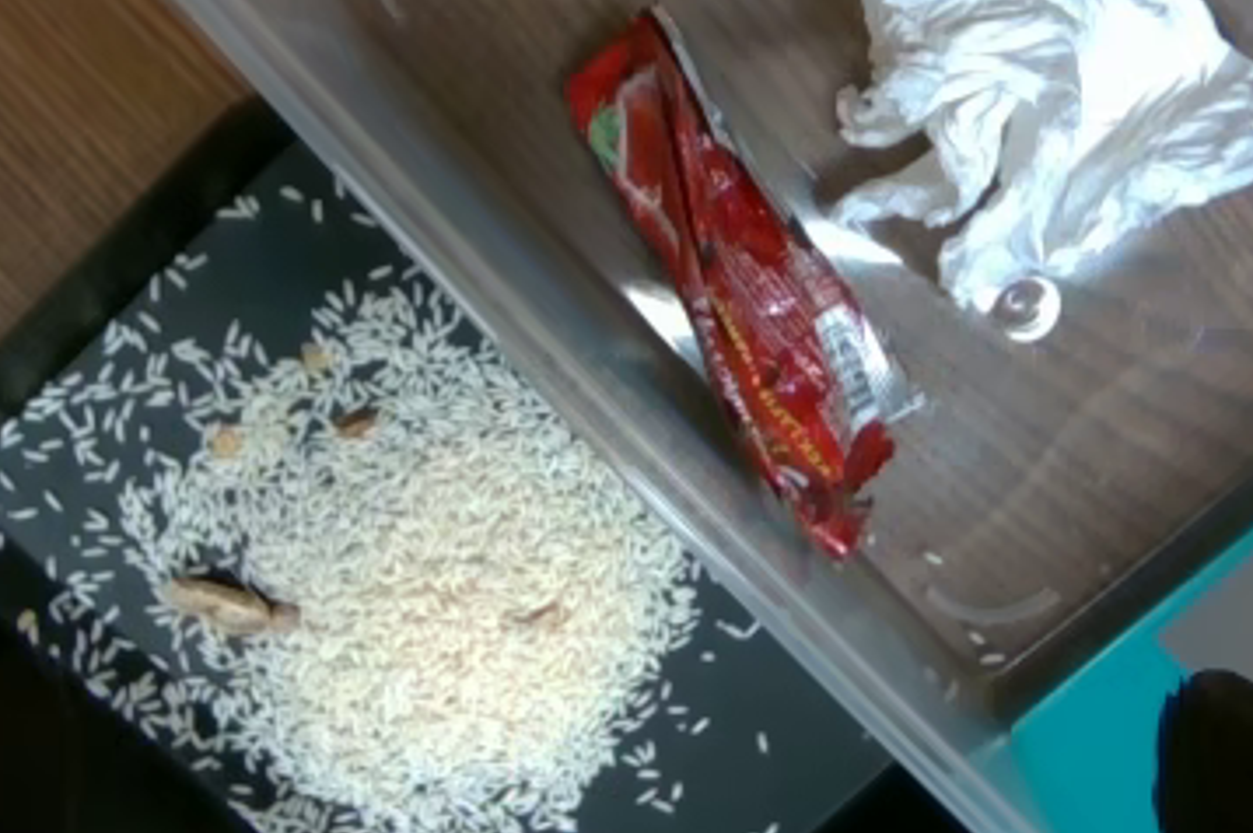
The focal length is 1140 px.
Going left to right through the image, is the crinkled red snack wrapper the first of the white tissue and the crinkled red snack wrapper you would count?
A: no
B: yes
B
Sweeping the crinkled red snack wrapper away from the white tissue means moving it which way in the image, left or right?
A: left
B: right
A
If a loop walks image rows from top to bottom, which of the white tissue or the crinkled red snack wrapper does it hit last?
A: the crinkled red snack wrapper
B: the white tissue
A
